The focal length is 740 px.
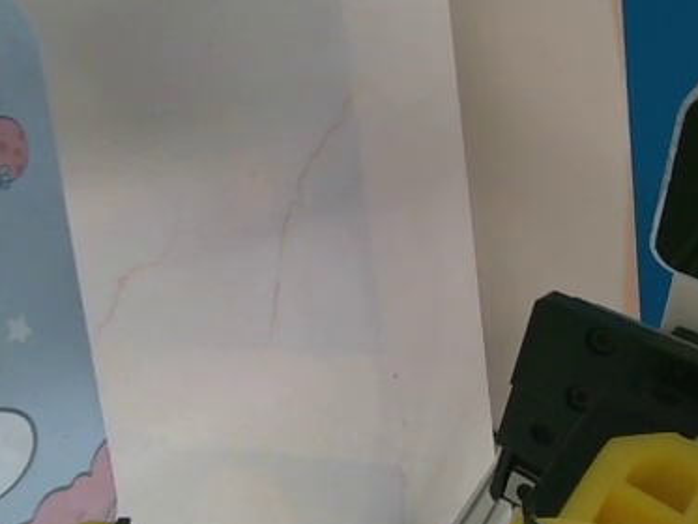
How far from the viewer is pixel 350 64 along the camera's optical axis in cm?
44.9

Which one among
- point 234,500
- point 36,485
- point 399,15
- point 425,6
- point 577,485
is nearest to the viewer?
point 577,485

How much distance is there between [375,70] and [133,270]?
0.848ft

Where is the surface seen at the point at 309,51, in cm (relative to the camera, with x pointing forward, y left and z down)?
(40.6, 2.2, -11.6)

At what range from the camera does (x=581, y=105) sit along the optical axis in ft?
2.05

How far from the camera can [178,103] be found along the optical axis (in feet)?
1.01

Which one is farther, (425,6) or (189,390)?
(425,6)

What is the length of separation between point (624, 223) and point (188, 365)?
1.472 ft

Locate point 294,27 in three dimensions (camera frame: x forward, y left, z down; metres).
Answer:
(0.393, 0.029, -0.125)

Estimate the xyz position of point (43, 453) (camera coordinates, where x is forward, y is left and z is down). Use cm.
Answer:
(15.2, 6.5, 4.1)

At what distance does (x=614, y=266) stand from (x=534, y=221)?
78 mm

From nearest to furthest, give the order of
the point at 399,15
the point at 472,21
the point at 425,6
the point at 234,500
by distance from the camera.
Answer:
the point at 234,500
the point at 399,15
the point at 425,6
the point at 472,21

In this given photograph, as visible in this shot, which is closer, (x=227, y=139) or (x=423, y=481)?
(x=227, y=139)

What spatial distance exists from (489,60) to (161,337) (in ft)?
1.50

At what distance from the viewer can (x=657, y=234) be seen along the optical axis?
0.15 meters

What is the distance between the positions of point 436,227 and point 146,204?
0.32 m

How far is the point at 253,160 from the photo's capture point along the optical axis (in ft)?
1.16

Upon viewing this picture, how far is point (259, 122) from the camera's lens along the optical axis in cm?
36.0

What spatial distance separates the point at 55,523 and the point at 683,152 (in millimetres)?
146

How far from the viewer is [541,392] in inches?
6.85

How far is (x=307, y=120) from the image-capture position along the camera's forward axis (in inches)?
15.80

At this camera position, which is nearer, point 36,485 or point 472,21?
point 36,485

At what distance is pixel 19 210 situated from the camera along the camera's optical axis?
0.15 metres
